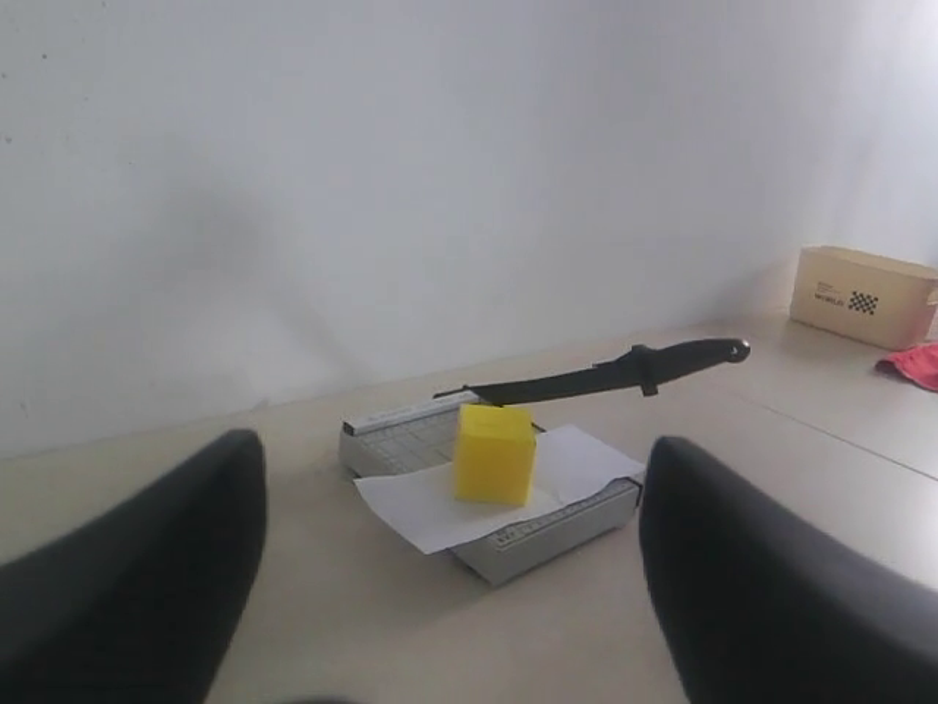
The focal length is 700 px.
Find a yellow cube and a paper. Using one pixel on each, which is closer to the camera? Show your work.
Yellow cube: at (493, 458), depth ≈ 57.7 cm
Paper: at (575, 465), depth ≈ 66.5 cm
Comparison: 57.7 < 66.5
Answer: yellow cube
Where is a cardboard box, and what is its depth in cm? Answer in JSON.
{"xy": [865, 297], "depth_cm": 132.6}
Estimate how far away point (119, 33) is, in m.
0.576
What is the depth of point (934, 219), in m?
1.808
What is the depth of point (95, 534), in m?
0.080
